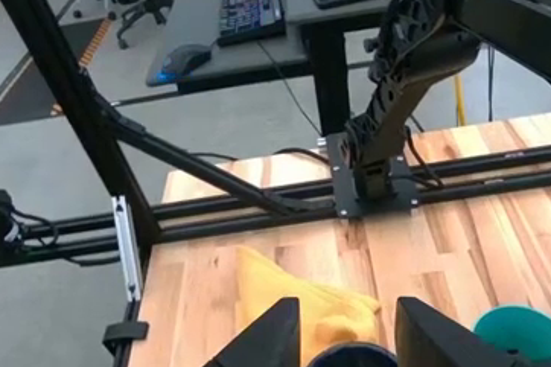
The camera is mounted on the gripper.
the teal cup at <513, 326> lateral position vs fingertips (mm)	right: 168
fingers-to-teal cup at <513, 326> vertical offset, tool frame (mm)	down: 171
